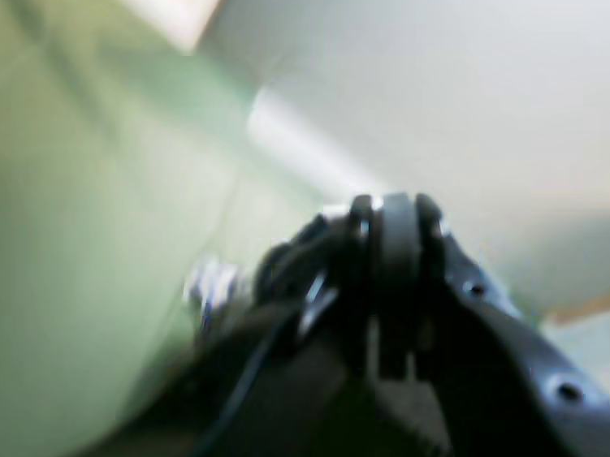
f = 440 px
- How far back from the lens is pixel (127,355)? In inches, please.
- Around 15.2in.
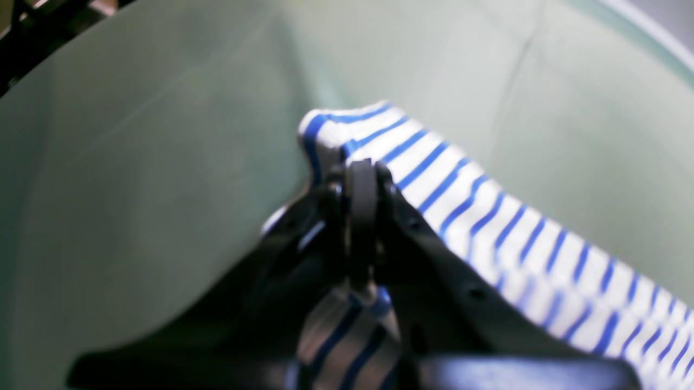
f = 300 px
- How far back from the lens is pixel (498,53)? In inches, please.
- Around 12.1in.
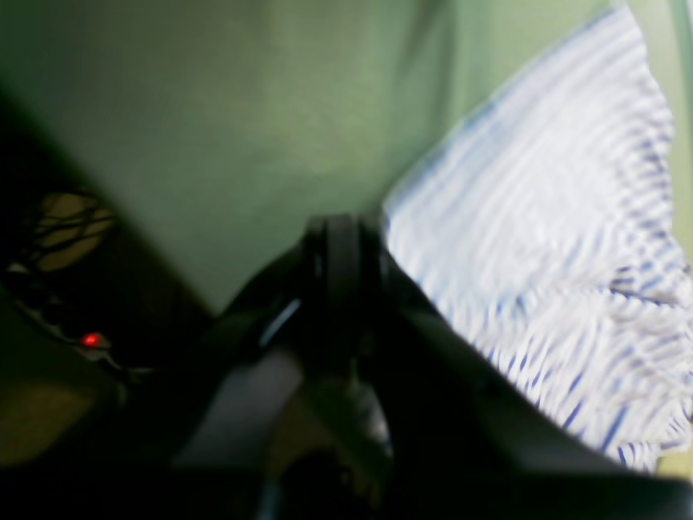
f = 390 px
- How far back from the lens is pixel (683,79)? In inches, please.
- Around 20.3in.
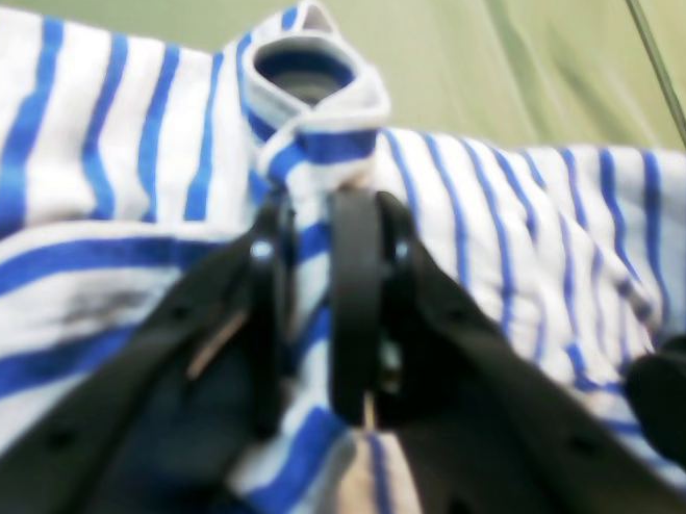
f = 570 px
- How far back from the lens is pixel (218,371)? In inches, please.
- Around 3.3in.
